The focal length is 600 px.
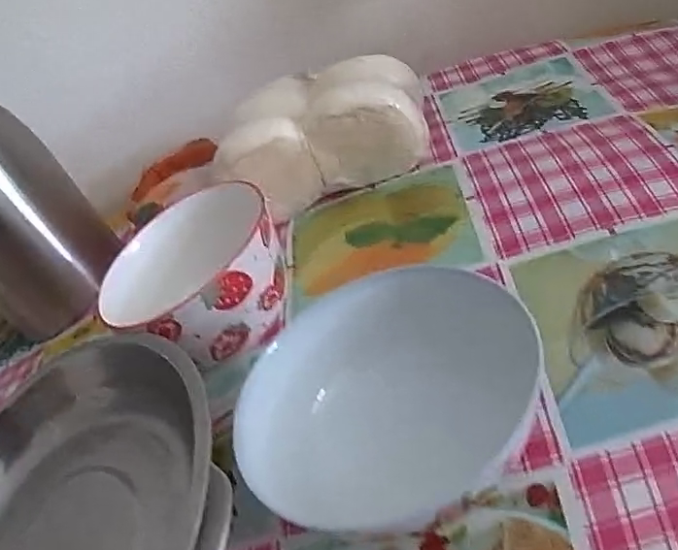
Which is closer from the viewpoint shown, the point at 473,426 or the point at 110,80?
the point at 473,426

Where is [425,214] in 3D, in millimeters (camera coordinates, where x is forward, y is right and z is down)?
(356, 51, -37)

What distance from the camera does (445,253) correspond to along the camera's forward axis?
324mm

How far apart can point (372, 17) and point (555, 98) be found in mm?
208

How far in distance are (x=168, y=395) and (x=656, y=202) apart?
266 mm

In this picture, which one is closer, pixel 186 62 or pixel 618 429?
pixel 618 429

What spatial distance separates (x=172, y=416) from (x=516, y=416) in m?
0.163

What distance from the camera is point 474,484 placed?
6.24 inches

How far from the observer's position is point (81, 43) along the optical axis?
0.532 metres

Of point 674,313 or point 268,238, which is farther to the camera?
point 268,238

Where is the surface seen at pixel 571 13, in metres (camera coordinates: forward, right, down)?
(0.528, 0.211, -0.278)

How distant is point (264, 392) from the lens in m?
0.231

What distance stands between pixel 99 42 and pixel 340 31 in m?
0.233

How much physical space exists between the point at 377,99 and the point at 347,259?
10.7 cm

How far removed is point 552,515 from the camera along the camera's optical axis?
7.54 inches

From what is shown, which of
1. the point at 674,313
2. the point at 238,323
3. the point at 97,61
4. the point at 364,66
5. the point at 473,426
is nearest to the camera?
the point at 473,426

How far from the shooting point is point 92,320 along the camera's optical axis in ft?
1.525

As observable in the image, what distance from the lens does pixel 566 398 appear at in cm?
22.6

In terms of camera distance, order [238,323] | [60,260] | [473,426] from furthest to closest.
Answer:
[60,260], [238,323], [473,426]

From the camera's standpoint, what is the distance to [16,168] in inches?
17.00

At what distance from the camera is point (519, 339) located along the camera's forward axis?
19.4cm

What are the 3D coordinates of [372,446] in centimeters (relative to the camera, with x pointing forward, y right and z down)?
(21.7, 1.2, 6.4)

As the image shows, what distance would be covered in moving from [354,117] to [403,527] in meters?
0.276
